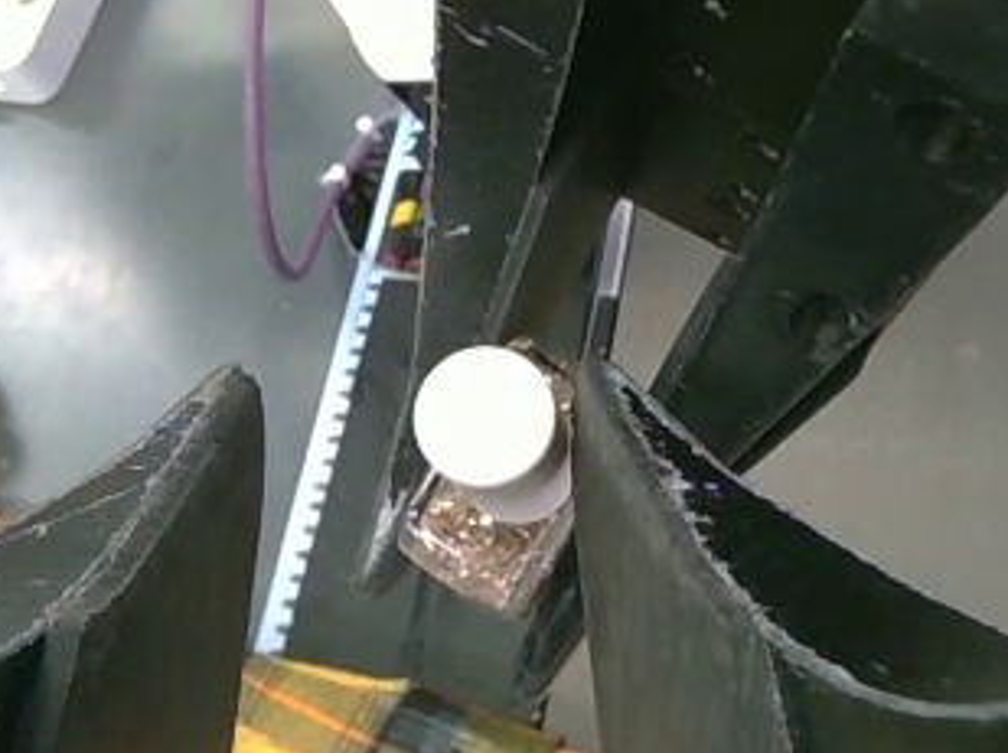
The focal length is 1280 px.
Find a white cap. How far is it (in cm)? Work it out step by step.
Position in the image: (490, 435)
Edge pixels: (475, 351), (502, 515)
Span in the image = √((502 − 475)² + (515 − 351)²) = 166 px
True span ≈ 1.9 cm
Depth = focal length × true span ÷ span in the image = 1280 × 1.9 ÷ 166 = 14.7 cm
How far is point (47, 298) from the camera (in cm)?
67.3
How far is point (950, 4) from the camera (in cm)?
12.4
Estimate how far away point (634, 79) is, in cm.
18.0
